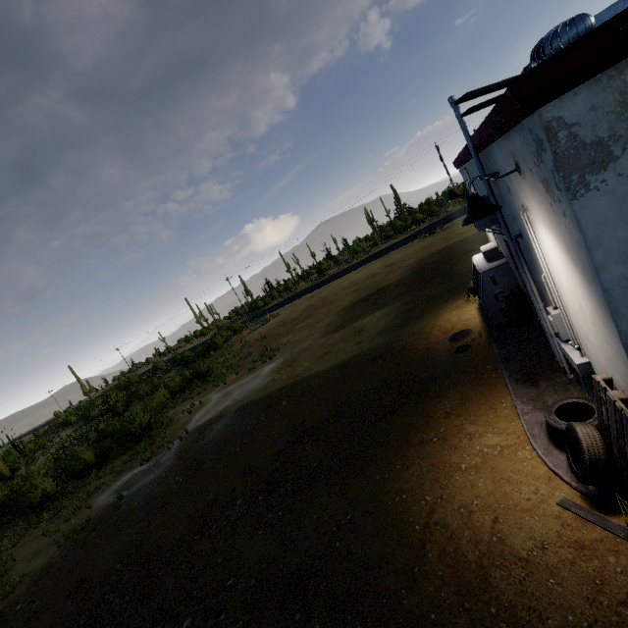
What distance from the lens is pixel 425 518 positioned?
443 centimetres

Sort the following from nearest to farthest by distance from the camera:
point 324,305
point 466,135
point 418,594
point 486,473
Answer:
1. point 418,594
2. point 486,473
3. point 466,135
4. point 324,305

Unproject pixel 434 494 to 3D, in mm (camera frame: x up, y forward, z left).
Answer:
(-2692, 4695, -1797)

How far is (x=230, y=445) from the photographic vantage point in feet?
35.4

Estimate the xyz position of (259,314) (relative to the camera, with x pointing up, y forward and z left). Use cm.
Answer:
(-8, 4891, 848)

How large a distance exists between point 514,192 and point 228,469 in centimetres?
960

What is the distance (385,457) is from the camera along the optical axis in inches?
239

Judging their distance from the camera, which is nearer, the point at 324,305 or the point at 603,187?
the point at 603,187

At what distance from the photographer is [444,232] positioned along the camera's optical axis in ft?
91.5

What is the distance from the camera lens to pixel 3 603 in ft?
30.7

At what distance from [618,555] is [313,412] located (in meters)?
7.31

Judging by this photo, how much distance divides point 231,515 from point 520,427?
618cm

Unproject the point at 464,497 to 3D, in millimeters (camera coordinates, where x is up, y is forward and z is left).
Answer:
(-2559, 4367, -2095)

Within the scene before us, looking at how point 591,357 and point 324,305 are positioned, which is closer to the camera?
point 591,357

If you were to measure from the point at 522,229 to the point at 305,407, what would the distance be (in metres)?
7.92

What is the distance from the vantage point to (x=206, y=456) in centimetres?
1109

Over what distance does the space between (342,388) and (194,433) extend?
8319mm

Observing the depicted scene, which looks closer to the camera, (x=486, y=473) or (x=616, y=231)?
(x=616, y=231)

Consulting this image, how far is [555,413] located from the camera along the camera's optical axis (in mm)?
4496

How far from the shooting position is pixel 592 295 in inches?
114

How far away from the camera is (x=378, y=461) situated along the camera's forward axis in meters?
6.07

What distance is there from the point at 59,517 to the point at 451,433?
17257 mm

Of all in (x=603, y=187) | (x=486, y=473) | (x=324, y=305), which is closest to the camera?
(x=603, y=187)
